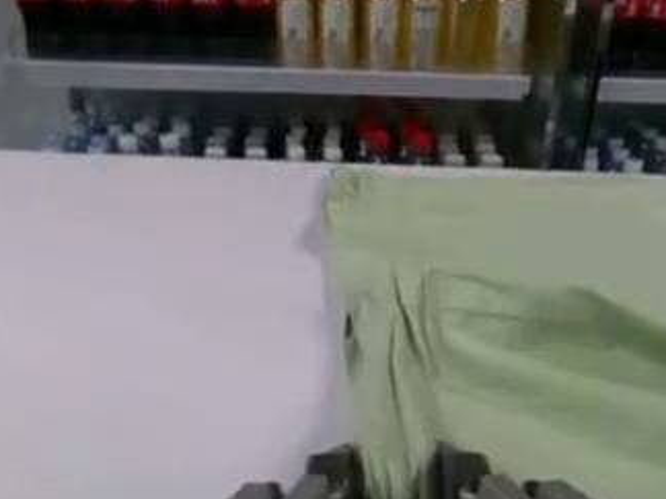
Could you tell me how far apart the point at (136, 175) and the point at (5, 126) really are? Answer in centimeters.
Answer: 108.2cm.
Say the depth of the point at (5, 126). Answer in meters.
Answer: 1.397m.
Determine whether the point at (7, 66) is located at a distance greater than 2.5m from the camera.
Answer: No.
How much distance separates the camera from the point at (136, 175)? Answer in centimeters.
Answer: 47.1cm.
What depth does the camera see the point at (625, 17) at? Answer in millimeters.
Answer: 1154mm.
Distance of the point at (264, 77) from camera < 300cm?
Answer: Yes.
